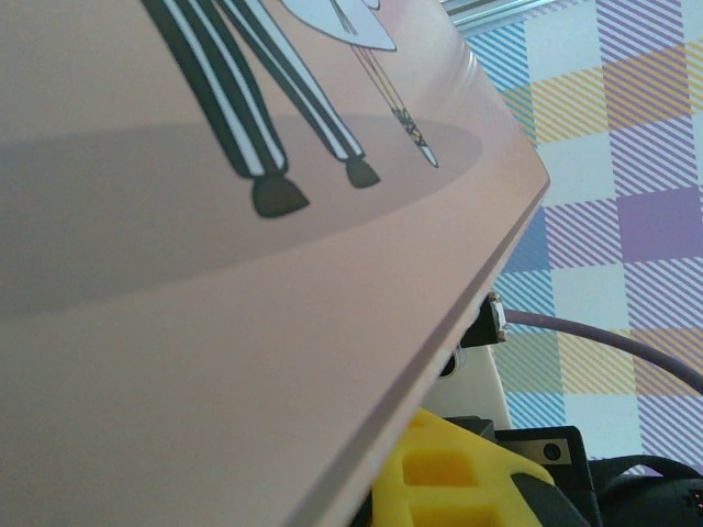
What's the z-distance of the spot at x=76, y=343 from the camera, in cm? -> About 3.2 centimeters
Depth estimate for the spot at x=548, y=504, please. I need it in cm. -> About 5.5 centimeters
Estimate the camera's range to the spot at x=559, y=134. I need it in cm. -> About 60.0 centimeters
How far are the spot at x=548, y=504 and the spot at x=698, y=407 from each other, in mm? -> About 663 millimeters
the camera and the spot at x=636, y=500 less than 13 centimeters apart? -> No
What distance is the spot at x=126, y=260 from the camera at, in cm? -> About 3.7 centimeters
